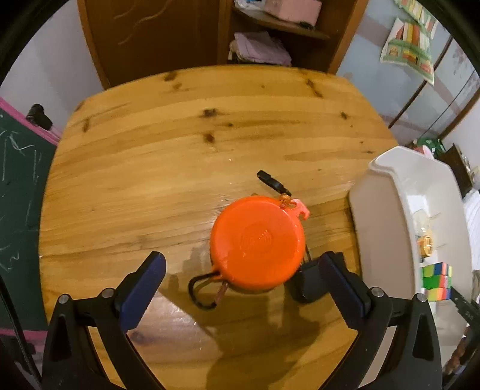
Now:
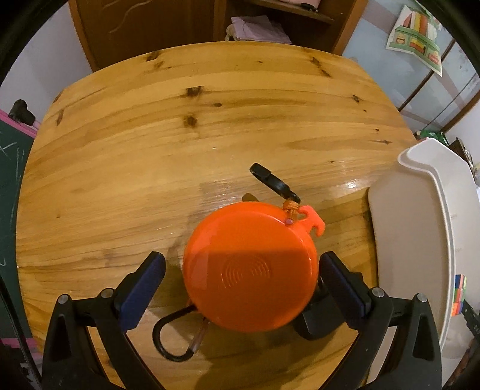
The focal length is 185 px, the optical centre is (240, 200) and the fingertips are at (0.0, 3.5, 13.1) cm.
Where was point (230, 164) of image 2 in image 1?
[241, 172]
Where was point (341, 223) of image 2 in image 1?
[325, 217]
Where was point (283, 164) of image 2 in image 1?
[281, 172]
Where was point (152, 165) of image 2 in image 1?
[179, 170]
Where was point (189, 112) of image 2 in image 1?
[207, 130]
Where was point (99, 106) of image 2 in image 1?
[125, 119]
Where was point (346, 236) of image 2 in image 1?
[330, 227]
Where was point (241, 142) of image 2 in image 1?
[249, 155]
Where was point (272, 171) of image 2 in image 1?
[273, 176]
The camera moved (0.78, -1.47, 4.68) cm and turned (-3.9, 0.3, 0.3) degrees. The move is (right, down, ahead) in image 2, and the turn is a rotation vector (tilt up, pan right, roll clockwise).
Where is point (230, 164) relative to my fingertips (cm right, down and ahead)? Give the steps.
Match in image 1: (241, 172)
Lens distortion: small
With the camera's turn undone = (241, 172) rotated by (3.9, -0.3, -0.3) degrees = (240, 159)
Shift in x = 240 - 230 = 10 px
Pixels from centre = 240 - 240 = 0 px
Depth = (focal length * move right - pixels from centre * move ahead) / shift = (185 * 0.78 - 0 * 4.68) / 10 = (144.3 - 0) / 10 = 144.3 / 10 = 14.4 cm
Right of the camera = (x - centre x) * depth / focal length = (230 - 240) * 14.4 / 185 = -0.8 cm
Down from the camera = (y - centre y) * depth / focal length = (164 - 200) * 14.4 / 185 = -2.8 cm
From the fingertips = (right, down, depth) - fingertips = (-0.8, -2.8, 14.4) - (0.0, 3.5, 13.1) = (-0.8, -6.3, 1.3) cm
Is that point where the fingertips would close? no
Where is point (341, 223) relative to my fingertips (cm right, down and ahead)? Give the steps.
Match in image 1: (325, 217)
Lens distortion: too large to triangulate
Depth by eye ~ 14.1 cm
Right of the camera ~ 8.6 cm
Down from the camera ~ 2.0 cm
From the fingertips = (right, down, depth) - fingertips = (8.6, 2.0, 14.1) - (0.0, 3.5, 13.1) = (8.6, -1.5, 1.0) cm
Is that point where the fingertips would close? no
